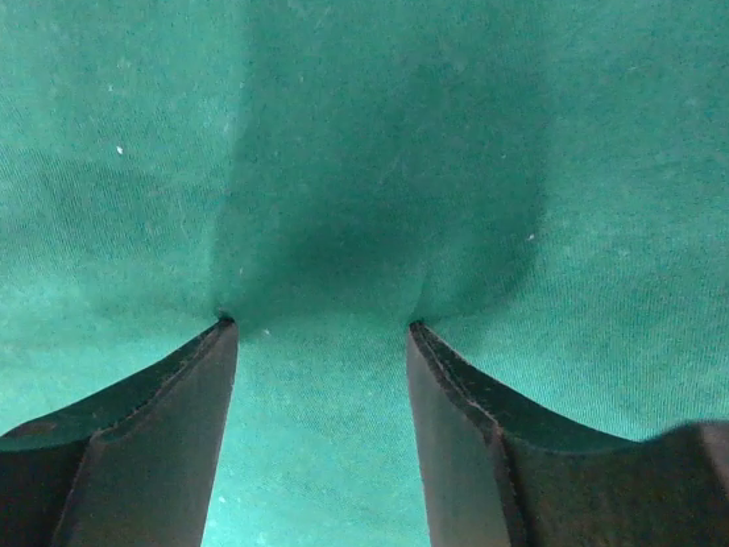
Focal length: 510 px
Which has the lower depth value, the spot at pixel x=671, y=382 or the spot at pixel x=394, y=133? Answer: the spot at pixel x=394, y=133
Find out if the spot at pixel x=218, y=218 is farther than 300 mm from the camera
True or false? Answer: false
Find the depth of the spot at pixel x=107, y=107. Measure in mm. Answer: approx. 112 mm
